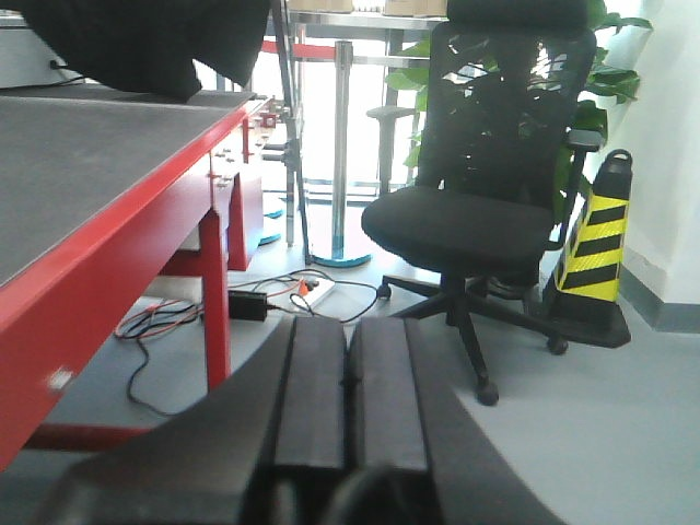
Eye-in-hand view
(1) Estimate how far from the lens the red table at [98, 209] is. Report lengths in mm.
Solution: Approximately 537mm
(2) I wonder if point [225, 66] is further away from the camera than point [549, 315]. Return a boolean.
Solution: False
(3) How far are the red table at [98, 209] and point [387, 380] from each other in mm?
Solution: Approximately 513mm
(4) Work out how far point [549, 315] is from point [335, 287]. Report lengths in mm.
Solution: Approximately 758mm
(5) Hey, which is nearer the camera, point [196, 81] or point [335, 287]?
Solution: Point [196, 81]
